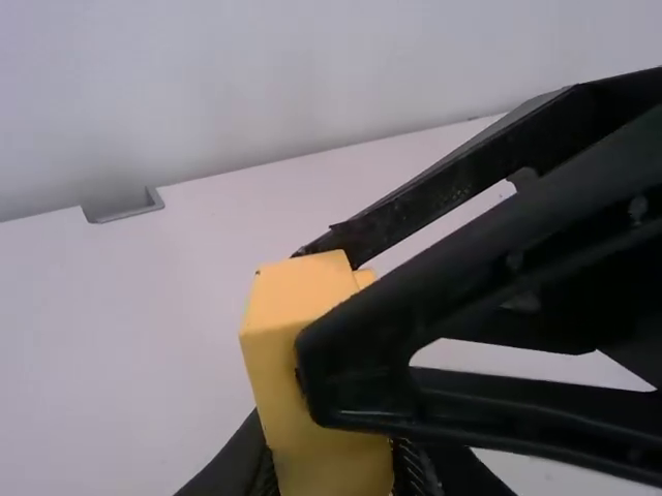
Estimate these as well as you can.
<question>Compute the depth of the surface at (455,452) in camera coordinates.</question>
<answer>roughly 6.0 centimetres</answer>
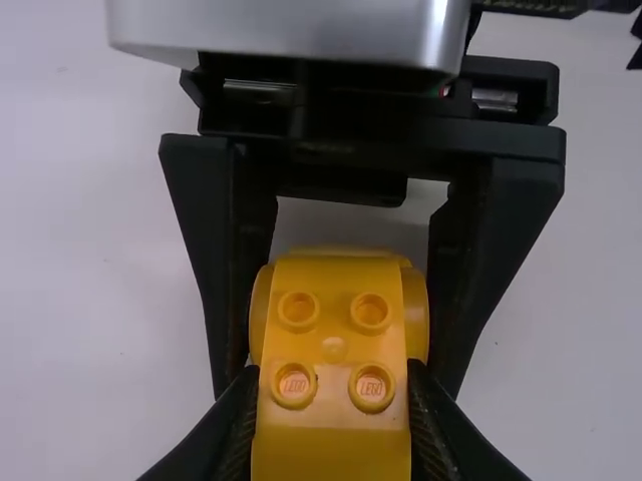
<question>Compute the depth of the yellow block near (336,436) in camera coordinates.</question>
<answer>roughly 7.8 centimetres</answer>
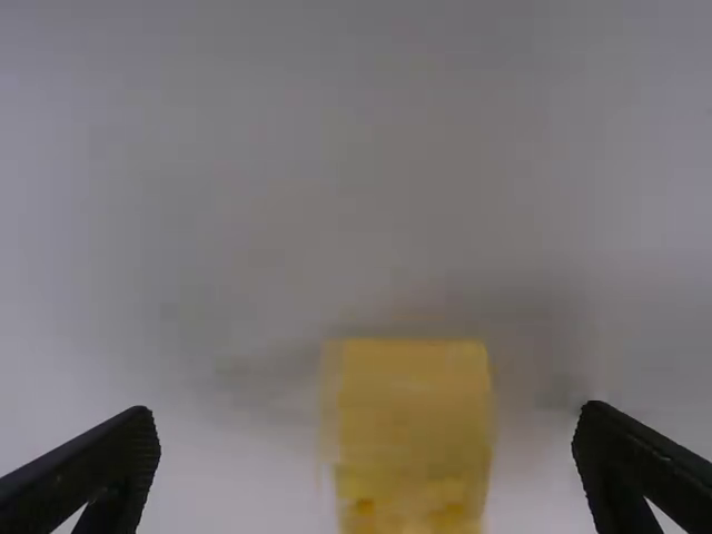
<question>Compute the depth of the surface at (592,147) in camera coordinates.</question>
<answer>roughly 7.4 centimetres</answer>
